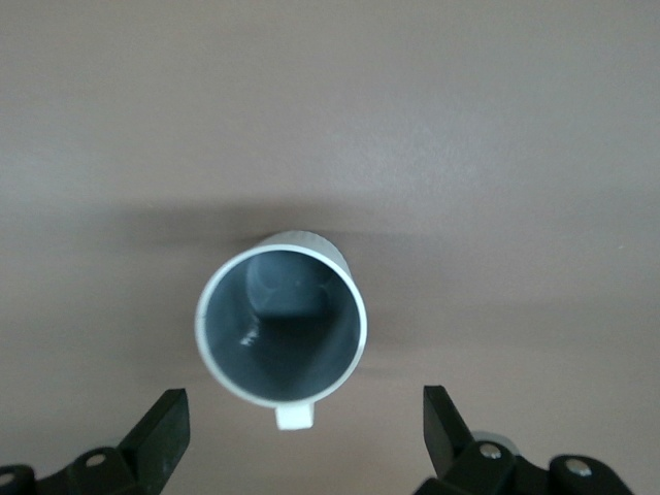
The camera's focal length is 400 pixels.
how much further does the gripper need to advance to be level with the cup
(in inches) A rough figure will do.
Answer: 5
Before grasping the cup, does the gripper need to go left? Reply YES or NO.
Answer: YES
